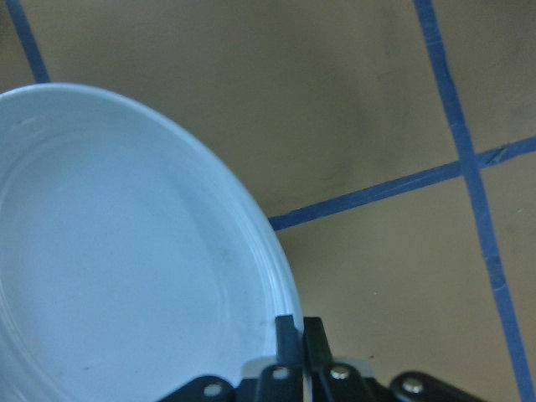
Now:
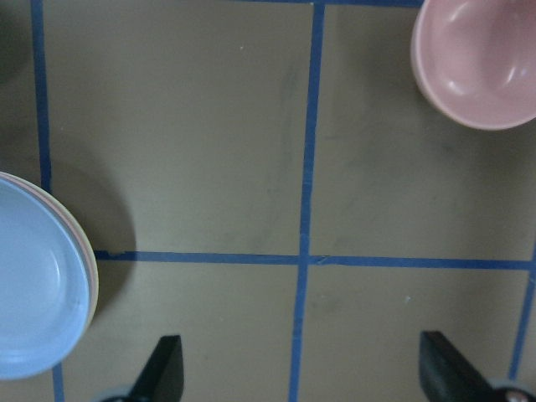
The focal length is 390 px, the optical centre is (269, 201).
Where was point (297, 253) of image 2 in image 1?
[456, 156]
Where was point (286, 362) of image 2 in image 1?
[495, 330]
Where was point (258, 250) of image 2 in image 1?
[394, 173]
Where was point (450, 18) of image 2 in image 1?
out of view
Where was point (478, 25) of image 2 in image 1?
out of view
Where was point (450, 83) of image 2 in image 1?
out of view
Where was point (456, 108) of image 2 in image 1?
out of view
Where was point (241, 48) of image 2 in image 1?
out of view
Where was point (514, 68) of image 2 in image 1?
out of view
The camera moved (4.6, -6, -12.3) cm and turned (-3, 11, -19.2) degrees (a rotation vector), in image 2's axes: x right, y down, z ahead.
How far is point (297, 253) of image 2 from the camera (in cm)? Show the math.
In image 1: (456, 156)
Lens distortion: small
With the camera's turn undone = (456, 156) rotated by (3, -11, 19.2) degrees = (380, 187)
Disparity in x = 380 - 297 = 83 px
Pixels from centre = 380 - 269 = 111 px
Depth = (focal length * move right - pixels from centre * move ahead) / disparity = (390 * 4.6 - 111 * (-12.3)) / 83 = (1794 - (-1365.3)) / 83 = 3159.3 / 83 = 38.1 cm
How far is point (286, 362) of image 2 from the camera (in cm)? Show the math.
In image 1: (495, 330)
Lens distortion: small
With the camera's turn undone = (495, 330) rotated by (3, -11, 19.2) degrees = (357, 348)
Disparity in x = 357 - 286 = 71 px
Pixels from centre = 357 - 269 = 88 px
Depth = (focal length * move right - pixels from centre * move ahead) / disparity = (390 * 4.6 - 88 * (-12.3)) / 71 = (1794 - (-1082.4)) / 71 = 2876.4 / 71 = 40.5 cm
